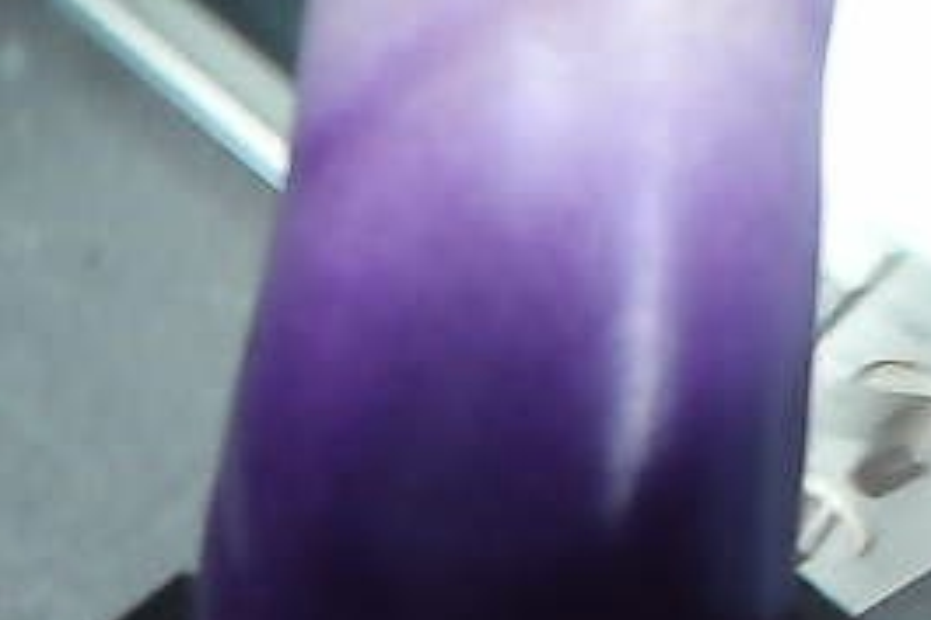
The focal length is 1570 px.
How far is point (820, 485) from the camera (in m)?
0.432
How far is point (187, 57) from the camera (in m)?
0.527
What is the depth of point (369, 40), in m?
0.091
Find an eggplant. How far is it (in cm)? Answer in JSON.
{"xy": [533, 457], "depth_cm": 8.4}
